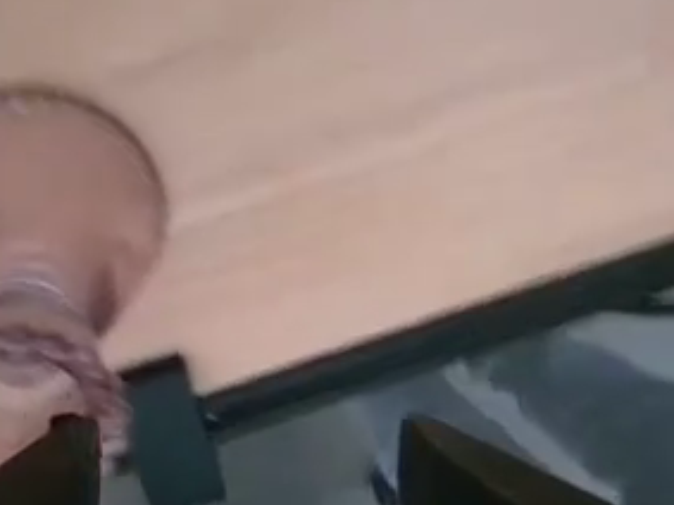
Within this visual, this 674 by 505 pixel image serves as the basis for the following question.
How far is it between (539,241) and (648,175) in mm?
36

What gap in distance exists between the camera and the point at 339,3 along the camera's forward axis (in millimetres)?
202

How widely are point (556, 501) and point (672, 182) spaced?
20.0 centimetres

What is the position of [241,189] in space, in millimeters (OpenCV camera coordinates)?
(-27, -18, 217)

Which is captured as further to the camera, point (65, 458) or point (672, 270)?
point (672, 270)

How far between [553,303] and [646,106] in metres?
0.065

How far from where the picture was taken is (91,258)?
17.4 cm

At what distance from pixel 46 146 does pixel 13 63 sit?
2.2 centimetres

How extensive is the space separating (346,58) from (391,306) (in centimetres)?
8.1

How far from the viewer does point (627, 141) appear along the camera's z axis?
248 mm

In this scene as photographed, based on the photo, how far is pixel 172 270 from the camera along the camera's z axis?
0.729 feet

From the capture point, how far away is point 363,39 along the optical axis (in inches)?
8.19

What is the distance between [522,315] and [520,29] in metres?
0.093

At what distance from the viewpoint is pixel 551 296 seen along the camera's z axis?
0.876ft

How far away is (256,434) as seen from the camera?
25.8 centimetres

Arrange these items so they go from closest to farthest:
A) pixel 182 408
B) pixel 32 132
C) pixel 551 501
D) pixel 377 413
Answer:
pixel 551 501 → pixel 32 132 → pixel 182 408 → pixel 377 413

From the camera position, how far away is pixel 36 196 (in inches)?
6.87

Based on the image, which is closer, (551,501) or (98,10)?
(551,501)

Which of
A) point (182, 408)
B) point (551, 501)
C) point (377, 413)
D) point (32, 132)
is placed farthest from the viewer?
point (377, 413)

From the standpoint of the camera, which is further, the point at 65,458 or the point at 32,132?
the point at 32,132

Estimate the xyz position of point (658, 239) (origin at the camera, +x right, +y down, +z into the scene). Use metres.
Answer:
(0.099, -0.003, 0.270)

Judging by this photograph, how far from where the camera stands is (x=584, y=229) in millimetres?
259

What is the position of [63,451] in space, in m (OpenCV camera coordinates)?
(-0.032, 0.023, 0.085)
